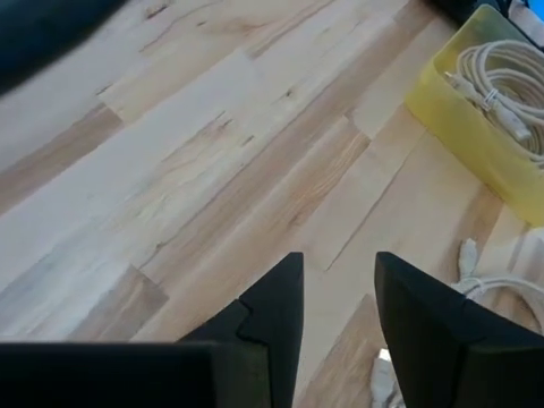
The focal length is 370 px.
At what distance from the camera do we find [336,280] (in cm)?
33.8

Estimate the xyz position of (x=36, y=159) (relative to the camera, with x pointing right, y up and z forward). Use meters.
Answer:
(-0.186, 0.036, 0.310)

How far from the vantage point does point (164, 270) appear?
0.997 ft

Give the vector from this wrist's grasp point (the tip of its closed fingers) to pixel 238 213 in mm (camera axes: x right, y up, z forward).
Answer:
(-50, 11, 230)

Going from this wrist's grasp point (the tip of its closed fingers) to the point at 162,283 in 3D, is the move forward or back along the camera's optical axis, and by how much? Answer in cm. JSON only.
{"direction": "forward", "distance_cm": 19.2}

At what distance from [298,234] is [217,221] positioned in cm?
7.6

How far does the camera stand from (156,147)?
0.339 m

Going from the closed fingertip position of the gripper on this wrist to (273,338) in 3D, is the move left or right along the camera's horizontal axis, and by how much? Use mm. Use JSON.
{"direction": "left", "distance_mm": 21}

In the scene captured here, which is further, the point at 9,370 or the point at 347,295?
the point at 347,295

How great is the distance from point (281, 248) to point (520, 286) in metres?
0.263

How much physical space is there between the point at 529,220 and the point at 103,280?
1.540 feet

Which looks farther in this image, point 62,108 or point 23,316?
point 62,108

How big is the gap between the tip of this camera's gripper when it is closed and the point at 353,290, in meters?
0.245

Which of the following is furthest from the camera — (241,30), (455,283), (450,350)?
(241,30)

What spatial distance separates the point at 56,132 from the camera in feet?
1.055

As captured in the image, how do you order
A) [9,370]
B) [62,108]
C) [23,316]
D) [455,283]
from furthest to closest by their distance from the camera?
[455,283]
[62,108]
[23,316]
[9,370]

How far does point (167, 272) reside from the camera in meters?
0.304

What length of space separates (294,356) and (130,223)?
0.253 meters

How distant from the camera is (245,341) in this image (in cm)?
5.9

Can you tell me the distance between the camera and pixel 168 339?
28.7 centimetres

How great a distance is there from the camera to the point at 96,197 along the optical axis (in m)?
0.311

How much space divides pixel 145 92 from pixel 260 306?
0.332 meters

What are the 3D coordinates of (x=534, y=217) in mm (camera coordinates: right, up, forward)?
(323, -16, 419)

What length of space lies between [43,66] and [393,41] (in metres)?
0.401

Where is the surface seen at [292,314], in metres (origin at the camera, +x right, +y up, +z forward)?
(0.005, -0.024, 0.080)

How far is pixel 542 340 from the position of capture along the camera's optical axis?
5.6cm
